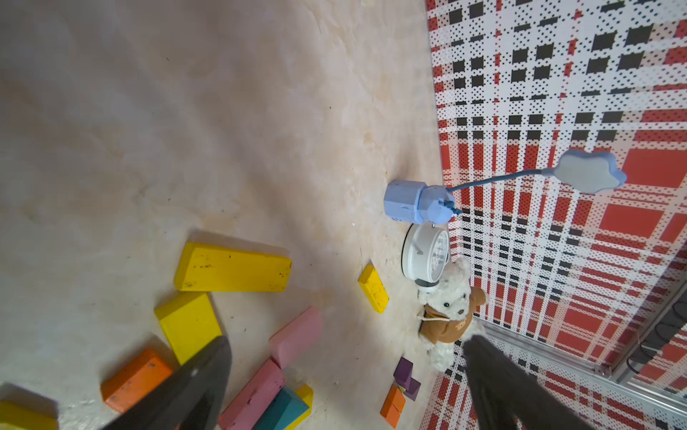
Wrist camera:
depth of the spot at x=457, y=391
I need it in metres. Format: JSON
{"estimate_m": 0.828}
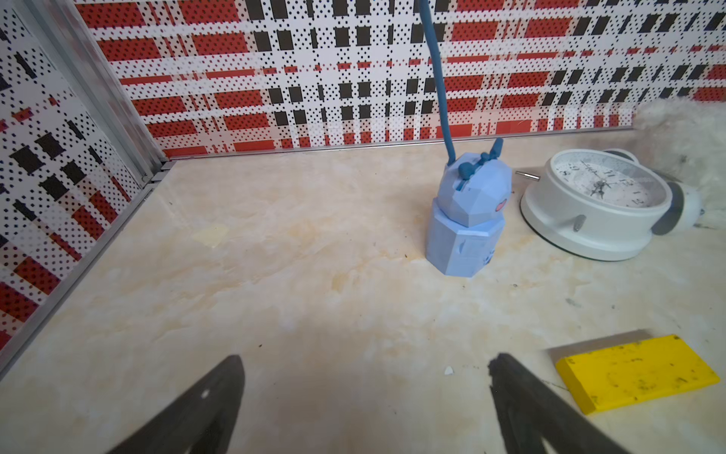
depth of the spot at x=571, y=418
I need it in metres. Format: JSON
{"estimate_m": 0.064}
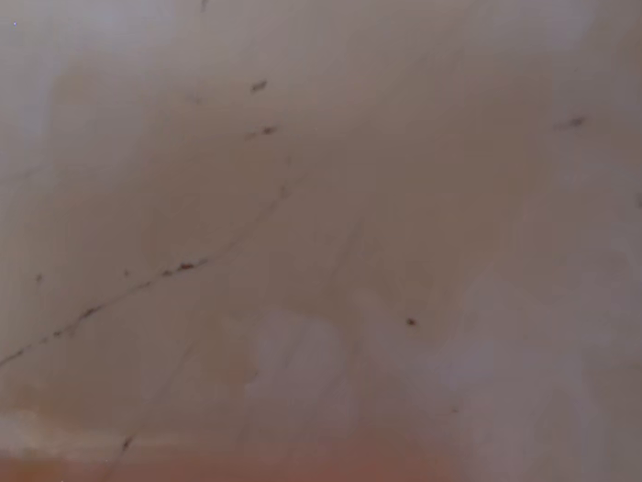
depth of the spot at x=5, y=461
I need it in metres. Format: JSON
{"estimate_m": 0.087}
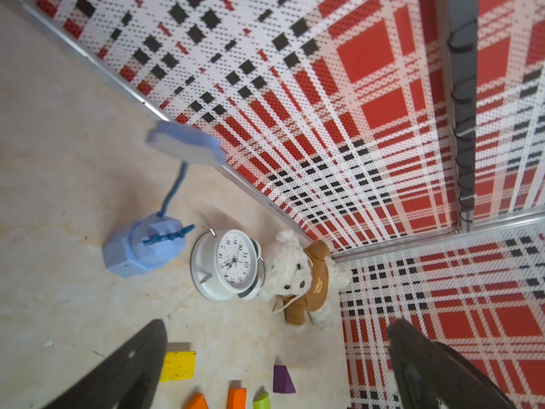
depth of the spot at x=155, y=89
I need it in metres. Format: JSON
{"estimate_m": 0.421}
